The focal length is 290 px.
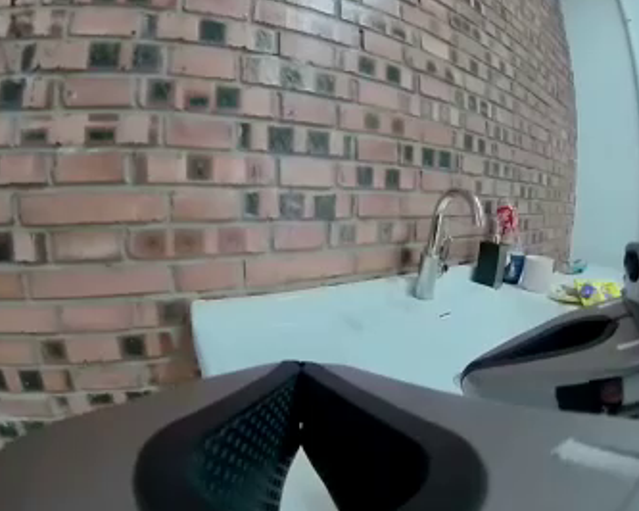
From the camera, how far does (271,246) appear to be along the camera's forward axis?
1.730 ft

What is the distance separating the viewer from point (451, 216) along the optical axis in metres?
0.765

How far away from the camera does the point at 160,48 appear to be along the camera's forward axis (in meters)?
0.353

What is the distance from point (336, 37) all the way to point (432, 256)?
518 millimetres

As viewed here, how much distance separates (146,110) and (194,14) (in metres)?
0.192

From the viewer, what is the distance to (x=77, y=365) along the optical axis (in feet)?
1.306

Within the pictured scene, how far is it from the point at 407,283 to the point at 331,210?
0.898ft

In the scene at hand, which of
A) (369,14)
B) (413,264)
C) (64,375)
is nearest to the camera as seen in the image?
(64,375)

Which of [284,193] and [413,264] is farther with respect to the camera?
[413,264]

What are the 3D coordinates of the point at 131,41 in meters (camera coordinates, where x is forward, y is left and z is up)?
(0.327, 0.296, 0.334)

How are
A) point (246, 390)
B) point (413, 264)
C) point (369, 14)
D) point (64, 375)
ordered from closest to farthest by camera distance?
point (246, 390) → point (64, 375) → point (369, 14) → point (413, 264)

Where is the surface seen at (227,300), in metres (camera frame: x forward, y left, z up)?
(0.502, 0.163, -0.083)

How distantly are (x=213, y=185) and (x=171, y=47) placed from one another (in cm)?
24.5

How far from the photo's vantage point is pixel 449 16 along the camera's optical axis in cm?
63.4

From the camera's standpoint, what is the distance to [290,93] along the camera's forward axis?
1.565ft

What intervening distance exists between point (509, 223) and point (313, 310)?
656mm

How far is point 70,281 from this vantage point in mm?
370

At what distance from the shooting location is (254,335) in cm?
46.2

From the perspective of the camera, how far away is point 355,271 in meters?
0.637

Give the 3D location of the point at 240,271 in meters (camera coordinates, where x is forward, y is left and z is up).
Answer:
(0.510, 0.141, -0.031)

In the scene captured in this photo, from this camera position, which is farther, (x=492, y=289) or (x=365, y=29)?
(x=492, y=289)

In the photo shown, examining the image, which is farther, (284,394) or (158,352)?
(158,352)

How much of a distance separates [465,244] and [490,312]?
0.794 ft
